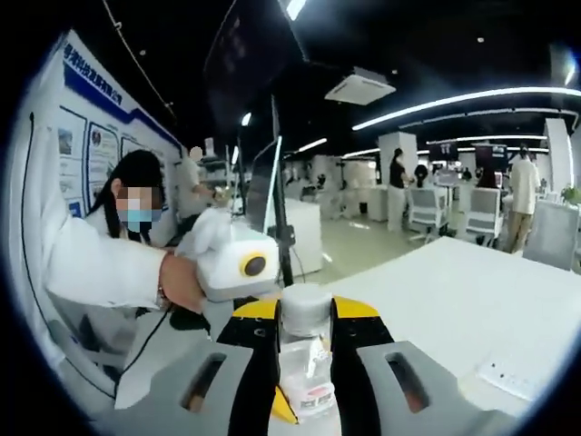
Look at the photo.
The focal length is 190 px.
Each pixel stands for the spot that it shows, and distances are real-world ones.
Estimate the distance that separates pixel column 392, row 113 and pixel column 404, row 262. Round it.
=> about 177 in
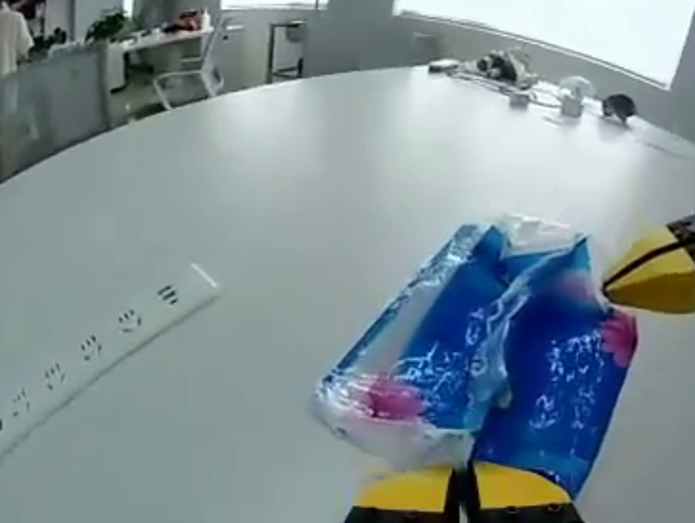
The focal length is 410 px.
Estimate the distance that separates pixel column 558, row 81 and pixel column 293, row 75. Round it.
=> about 74 in
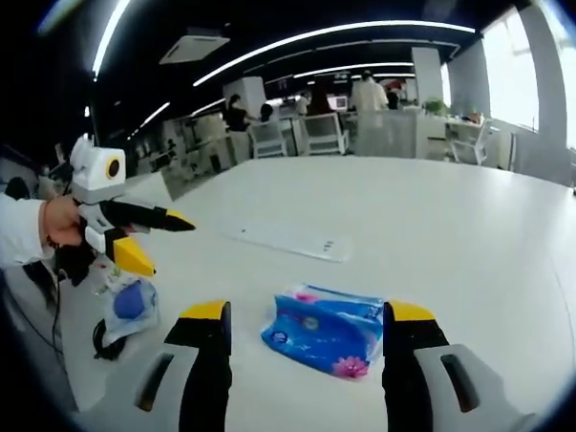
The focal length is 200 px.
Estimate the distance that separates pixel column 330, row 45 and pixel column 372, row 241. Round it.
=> about 216 in
